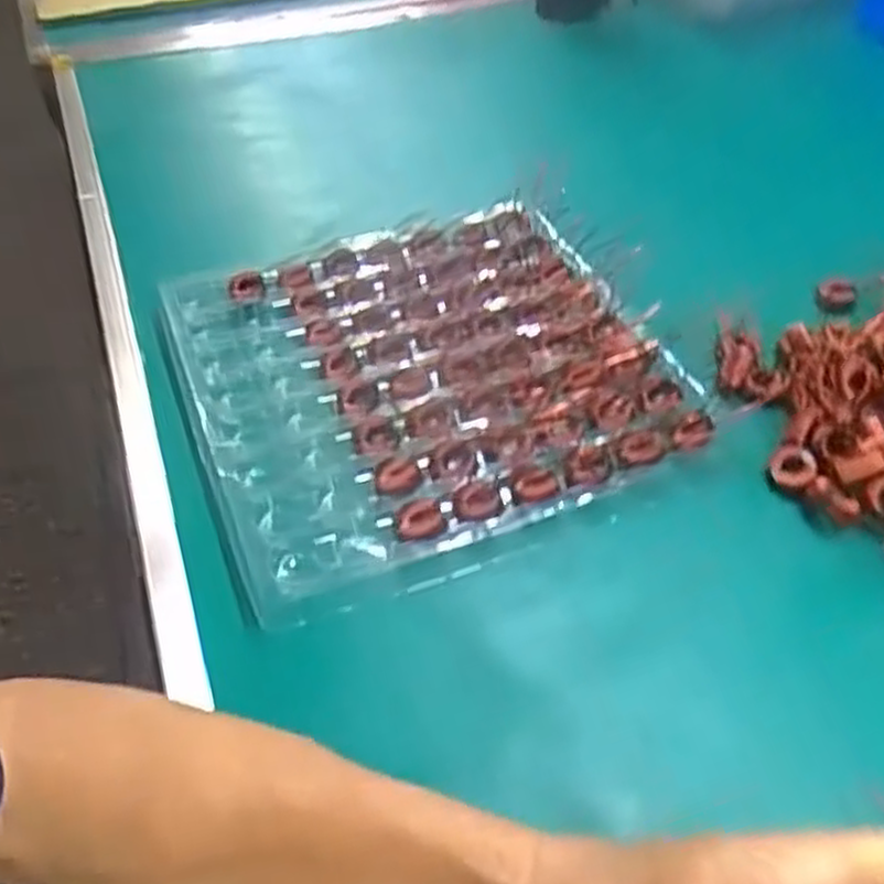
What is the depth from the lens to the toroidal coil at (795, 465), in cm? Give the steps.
Edge pixels: (767, 468), (817, 468)
True size across the line of sight ≈ 2.9 cm
Size in the image = 817 - 767 = 50 px
Focal length ≈ 870 px
Distance from the camera = focal length × true size / size in the image = 870 × 2.9 / 50 = 50.5 cm
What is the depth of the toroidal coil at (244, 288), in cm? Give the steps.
Edge pixels: (227, 287), (265, 287)
True size across the line of sight ≈ 2.6 cm
Size in the image = 265 - 227 = 38 px
Distance from the camera = focal length × true size / size in the image = 870 × 2.6 / 38 = 59.5 cm
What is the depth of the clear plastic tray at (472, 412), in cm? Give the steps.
Edge pixels: (218, 528), (705, 386)
True size across the line of sight ≈ 31.8 cm
Size in the image = √((705 - 218)² + (528 - 386)²) = 507 px
Distance from the camera = focal length × true size / size in the image = 870 × 31.8 / 507 = 54.6 cm
